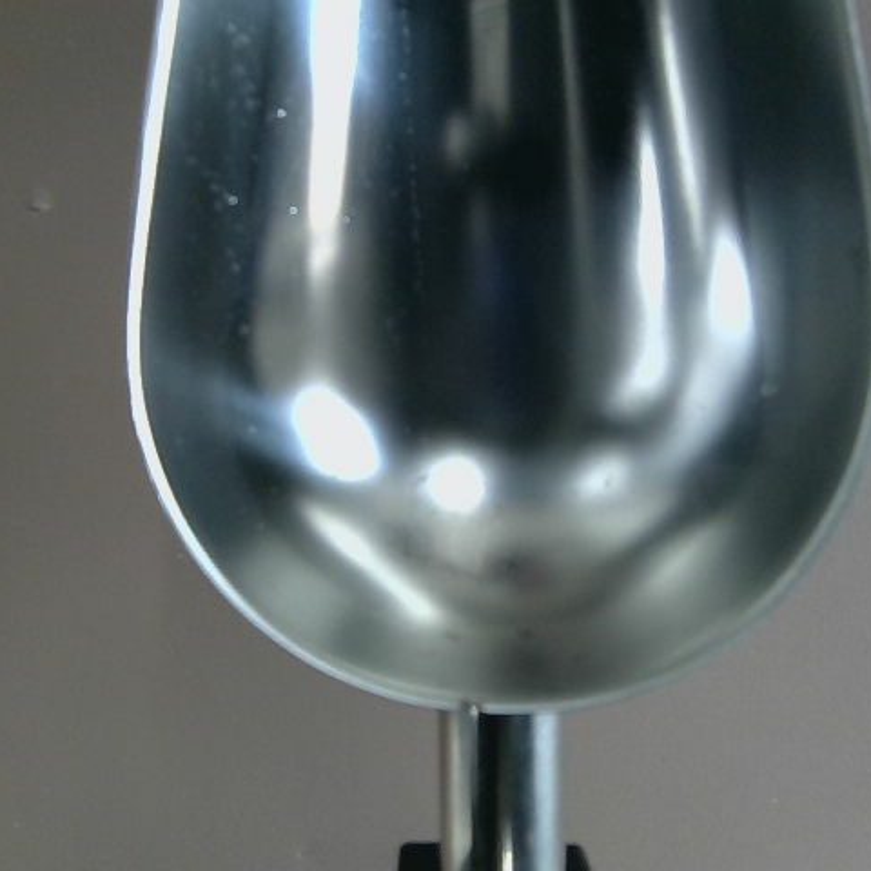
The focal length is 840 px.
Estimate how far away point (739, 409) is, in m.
0.134
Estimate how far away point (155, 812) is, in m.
0.290
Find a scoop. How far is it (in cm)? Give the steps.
Location: (508, 316)
Edge pixels: (140, 435), (868, 435)
Apparent size = 868 - 140 = 728 px
Actual size ~ 11.2 cm
Depth = focal length * actual size / apparent size = 840 * 11.2 / 728 = 12.9 cm
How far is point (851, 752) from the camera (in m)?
0.304
